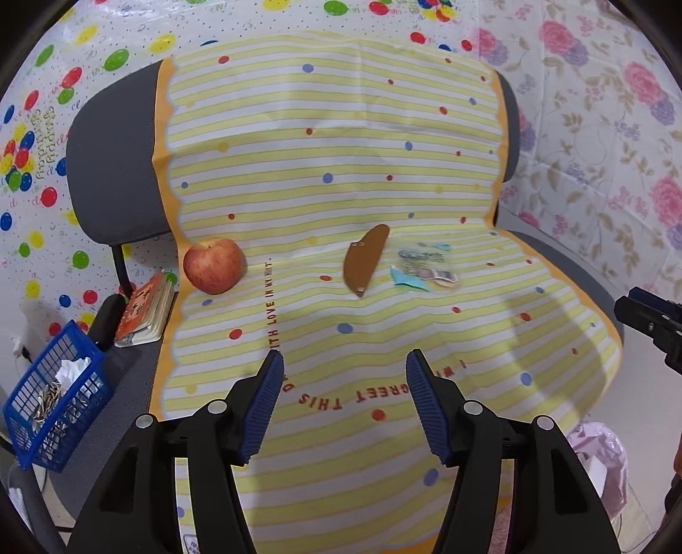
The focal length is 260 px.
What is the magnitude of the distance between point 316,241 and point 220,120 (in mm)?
226

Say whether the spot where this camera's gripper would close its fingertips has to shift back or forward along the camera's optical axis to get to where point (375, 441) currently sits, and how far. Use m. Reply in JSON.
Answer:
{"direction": "forward", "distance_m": 0.030}

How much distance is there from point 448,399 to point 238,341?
225mm

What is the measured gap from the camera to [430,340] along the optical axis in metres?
0.233

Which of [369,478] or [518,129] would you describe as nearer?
[369,478]

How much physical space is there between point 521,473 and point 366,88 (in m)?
0.410

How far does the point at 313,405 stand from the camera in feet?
0.626

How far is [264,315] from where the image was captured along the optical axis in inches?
10.98

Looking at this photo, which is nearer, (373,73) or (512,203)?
(373,73)

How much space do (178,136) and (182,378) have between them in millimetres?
290

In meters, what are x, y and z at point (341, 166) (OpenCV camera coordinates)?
(-0.003, -0.169, 0.333)

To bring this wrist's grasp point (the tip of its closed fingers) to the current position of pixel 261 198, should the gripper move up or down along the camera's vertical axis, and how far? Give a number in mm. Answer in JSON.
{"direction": "up", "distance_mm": 156}

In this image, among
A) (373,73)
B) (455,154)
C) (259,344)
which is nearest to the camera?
(259,344)

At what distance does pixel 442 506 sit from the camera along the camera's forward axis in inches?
5.24

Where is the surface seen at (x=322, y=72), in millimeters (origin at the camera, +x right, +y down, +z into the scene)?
(-28, -286, 257)

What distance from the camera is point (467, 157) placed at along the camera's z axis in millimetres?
379

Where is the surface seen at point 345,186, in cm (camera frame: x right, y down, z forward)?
(0.4, -14.7, 35.2)

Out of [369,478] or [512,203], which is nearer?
[369,478]

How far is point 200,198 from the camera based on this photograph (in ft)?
0.978

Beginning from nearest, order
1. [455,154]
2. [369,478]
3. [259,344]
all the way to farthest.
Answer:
1. [369,478]
2. [259,344]
3. [455,154]

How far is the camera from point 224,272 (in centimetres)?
30.0

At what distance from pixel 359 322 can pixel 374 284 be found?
69 mm

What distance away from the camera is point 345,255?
1.227 feet

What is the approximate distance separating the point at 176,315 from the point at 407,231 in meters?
0.373

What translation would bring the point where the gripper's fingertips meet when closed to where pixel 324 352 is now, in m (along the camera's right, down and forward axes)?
(-0.016, 0.020, 0.098)

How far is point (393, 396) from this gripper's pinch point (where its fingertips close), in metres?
0.085

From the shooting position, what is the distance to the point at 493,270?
336 millimetres
